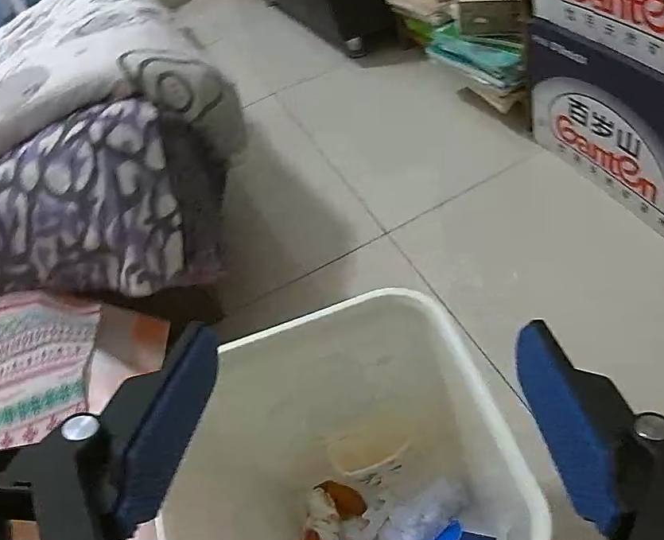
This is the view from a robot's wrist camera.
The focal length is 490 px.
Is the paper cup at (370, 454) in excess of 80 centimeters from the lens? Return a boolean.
false
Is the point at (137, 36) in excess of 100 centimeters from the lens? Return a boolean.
false
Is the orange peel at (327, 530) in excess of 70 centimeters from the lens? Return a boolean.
false
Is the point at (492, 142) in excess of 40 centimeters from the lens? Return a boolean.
true
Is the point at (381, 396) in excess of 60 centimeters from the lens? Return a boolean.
false
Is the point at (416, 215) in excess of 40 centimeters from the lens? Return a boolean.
true
